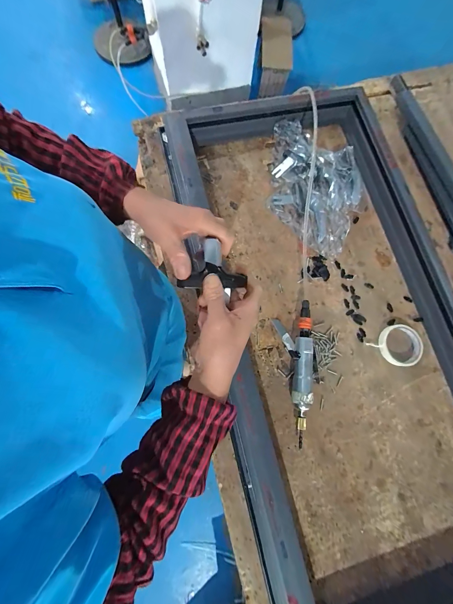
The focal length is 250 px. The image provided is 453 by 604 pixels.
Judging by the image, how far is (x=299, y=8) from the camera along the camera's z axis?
6.069 feet

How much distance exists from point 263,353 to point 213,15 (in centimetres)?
153.4

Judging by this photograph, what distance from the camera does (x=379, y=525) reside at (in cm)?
48.5

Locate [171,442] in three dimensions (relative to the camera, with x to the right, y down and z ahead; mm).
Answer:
(-58, 149, 266)

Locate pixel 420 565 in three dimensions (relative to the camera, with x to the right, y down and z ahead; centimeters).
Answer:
(36.8, 49.9, 47.3)

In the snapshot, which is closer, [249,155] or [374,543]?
[374,543]

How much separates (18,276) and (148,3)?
1.605 meters

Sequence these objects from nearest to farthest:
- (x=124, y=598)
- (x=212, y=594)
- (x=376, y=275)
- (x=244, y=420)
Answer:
(x=124, y=598)
(x=244, y=420)
(x=376, y=275)
(x=212, y=594)

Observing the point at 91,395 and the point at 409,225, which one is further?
the point at 409,225

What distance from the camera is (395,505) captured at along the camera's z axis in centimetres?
49.5

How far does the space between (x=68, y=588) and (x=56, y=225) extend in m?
0.278

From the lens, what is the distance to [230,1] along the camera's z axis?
1.115 meters

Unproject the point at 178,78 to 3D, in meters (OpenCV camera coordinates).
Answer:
(-0.260, -1.216, 1.360)

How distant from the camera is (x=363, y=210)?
0.641 m

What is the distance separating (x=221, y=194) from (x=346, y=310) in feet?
1.374

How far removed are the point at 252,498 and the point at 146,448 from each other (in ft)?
1.001

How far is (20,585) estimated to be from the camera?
0.147m

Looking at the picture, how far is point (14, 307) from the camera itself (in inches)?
6.73

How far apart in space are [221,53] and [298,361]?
5.228ft

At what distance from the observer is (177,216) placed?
1.011 feet

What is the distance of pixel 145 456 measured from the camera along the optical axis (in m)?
0.271

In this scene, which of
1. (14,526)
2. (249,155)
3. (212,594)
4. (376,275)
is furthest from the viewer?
(212,594)

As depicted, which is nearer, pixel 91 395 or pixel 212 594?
pixel 91 395
